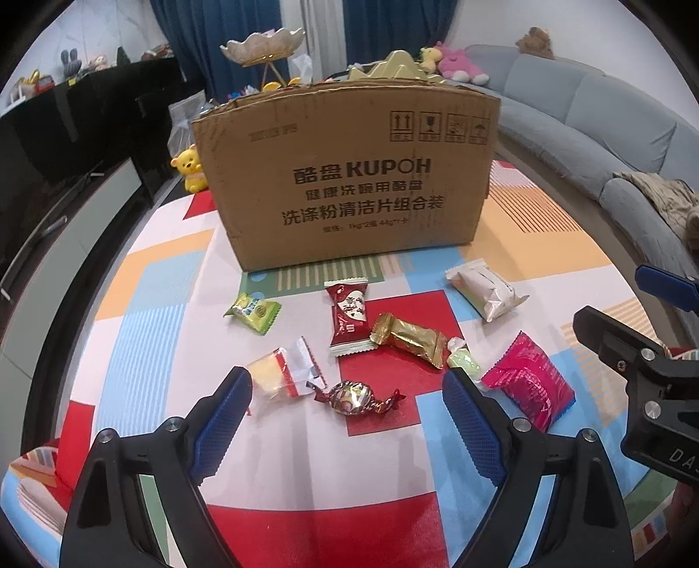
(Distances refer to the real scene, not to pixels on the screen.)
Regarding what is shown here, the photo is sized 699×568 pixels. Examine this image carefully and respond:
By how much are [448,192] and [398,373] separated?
150 millimetres

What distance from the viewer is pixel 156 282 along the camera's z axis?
26.1 centimetres

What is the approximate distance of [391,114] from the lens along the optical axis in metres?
0.148

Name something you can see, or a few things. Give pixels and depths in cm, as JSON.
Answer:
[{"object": "pink packet", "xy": [528, 387], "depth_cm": 13.0}, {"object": "twisted foil candy", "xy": [351, 398], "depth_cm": 15.2}, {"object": "open cardboard box", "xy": [344, 175], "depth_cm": 18.1}]

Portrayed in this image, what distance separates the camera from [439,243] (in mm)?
245

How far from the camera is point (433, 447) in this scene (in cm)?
14.2

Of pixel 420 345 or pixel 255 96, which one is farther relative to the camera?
pixel 255 96

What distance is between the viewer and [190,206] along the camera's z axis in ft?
1.209

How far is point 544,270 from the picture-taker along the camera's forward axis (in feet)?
0.743

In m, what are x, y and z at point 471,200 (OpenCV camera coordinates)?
(0.110, -0.085, 0.207)

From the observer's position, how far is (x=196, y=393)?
0.574 feet

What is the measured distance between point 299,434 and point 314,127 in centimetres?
20.0

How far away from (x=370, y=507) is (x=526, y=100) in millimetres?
2130

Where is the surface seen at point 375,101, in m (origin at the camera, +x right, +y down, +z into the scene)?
(0.019, -0.127, 0.140)

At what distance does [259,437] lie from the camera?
0.154 m

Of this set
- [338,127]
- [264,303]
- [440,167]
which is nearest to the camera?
[338,127]

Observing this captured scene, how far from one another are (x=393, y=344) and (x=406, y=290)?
0.059 metres
